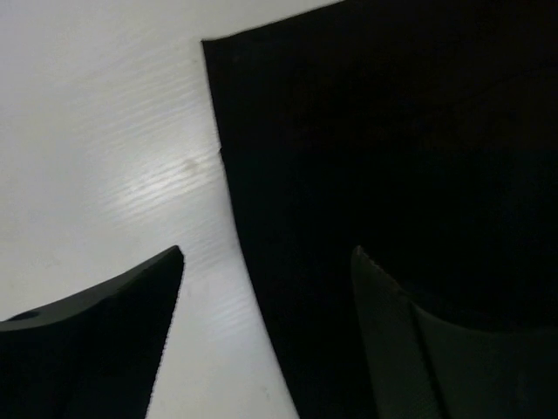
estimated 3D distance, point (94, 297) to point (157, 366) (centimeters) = 4.4
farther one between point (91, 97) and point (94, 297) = point (91, 97)
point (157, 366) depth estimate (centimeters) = 12.0
